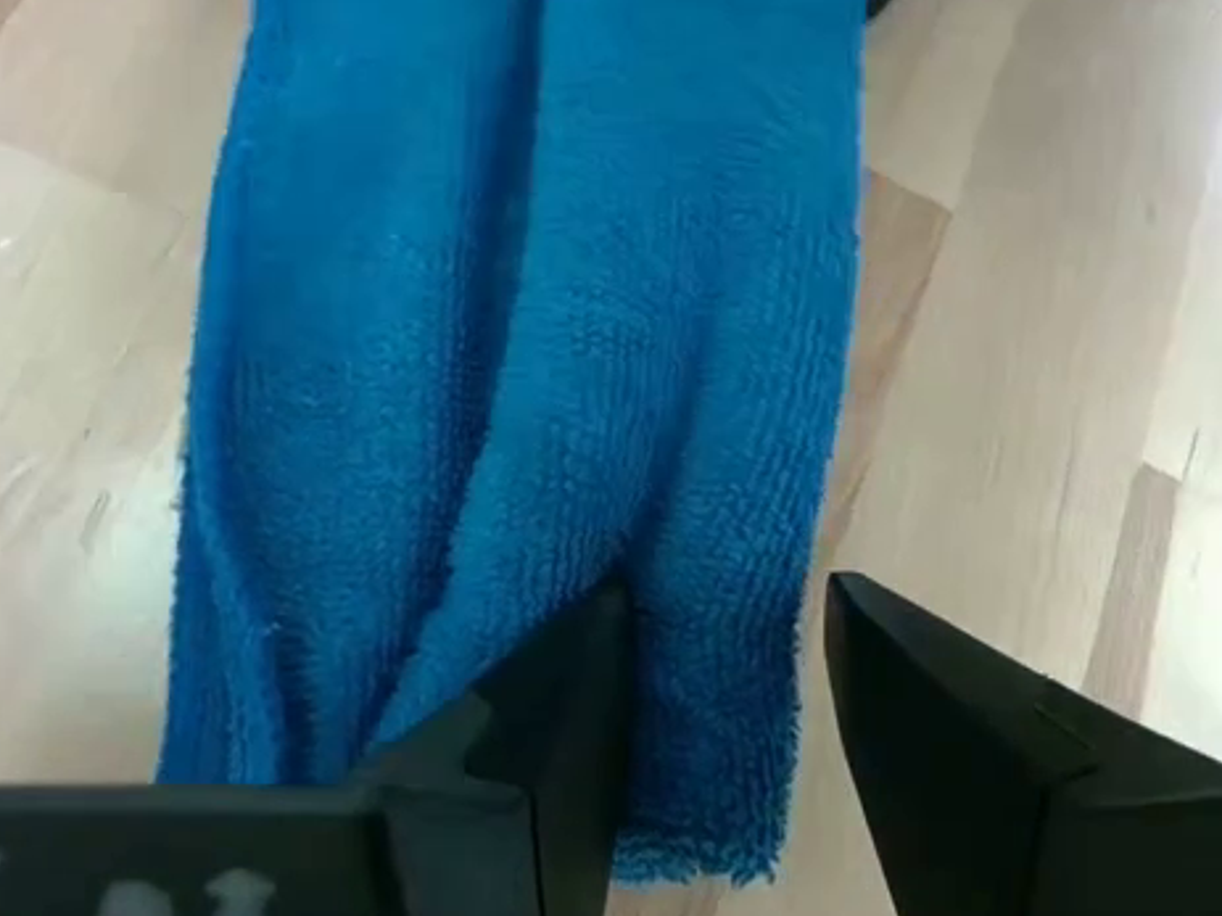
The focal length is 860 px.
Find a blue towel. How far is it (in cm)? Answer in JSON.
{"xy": [518, 373], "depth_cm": 10.3}
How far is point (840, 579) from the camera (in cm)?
10.3
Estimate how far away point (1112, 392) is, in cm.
13.8
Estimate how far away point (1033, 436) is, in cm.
13.3
